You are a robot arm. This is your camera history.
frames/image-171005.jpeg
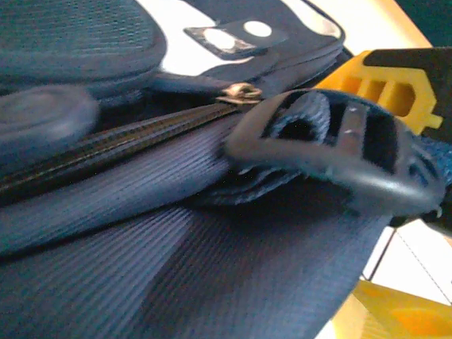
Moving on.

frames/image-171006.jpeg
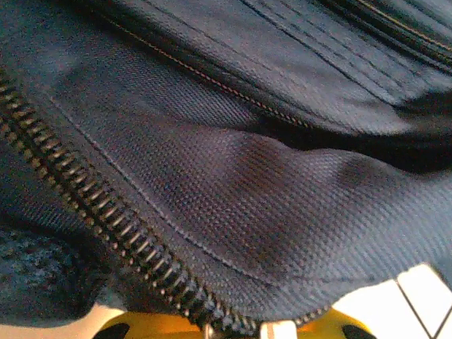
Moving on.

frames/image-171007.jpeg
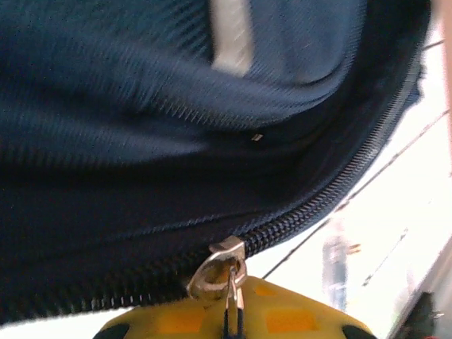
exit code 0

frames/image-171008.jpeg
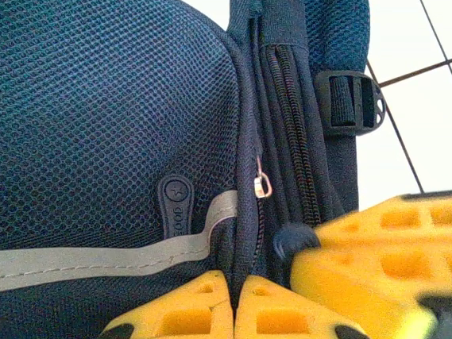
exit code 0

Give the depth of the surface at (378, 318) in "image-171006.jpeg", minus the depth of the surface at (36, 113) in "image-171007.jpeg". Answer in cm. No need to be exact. 9
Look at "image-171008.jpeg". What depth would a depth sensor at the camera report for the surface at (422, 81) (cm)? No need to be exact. 26
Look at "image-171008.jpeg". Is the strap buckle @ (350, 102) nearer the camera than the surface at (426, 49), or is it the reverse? strap buckle @ (350, 102)
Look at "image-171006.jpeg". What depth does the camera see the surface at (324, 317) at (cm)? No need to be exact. 7
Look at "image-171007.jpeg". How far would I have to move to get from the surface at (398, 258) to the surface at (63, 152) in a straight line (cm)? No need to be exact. 41
